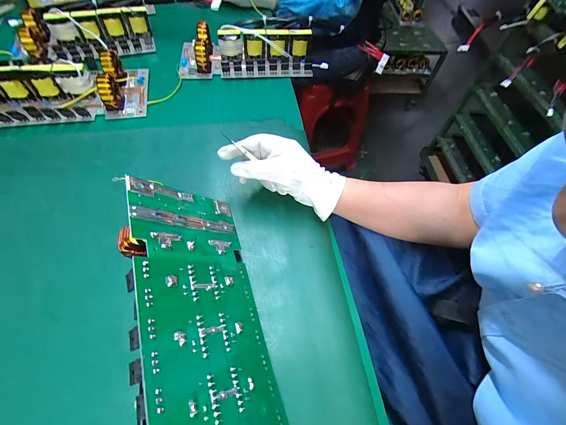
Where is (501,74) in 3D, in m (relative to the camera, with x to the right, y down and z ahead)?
(0.769, -0.486, 1.000)

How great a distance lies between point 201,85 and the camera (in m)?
0.540

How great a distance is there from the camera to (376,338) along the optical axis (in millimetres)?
407

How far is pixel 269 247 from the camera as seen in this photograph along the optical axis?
0.362 m

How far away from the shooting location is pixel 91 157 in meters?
0.418

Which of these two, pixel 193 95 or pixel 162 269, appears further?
pixel 193 95

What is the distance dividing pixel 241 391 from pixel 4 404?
222 millimetres

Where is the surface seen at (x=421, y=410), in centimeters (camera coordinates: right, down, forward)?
(16.9, 24.1, 34.9)

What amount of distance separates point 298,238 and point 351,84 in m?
0.813

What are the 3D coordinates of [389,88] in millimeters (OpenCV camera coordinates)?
(567, -661, 1512)

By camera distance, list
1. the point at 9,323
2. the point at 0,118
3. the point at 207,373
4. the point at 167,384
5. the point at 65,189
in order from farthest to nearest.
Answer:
the point at 0,118, the point at 65,189, the point at 9,323, the point at 207,373, the point at 167,384

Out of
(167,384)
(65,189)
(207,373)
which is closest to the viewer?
(167,384)

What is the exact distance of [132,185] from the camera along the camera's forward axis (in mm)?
260

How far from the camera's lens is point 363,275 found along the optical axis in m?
0.421

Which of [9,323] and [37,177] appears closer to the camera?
[9,323]

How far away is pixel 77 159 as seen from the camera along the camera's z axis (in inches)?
16.30

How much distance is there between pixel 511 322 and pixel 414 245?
6.45 inches

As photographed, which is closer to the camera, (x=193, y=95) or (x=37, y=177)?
(x=37, y=177)

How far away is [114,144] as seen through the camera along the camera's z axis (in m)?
0.435

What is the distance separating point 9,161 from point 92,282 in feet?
0.861

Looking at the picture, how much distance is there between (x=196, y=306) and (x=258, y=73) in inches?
18.27

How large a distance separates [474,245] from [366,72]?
2.775 ft

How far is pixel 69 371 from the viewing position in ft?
0.913
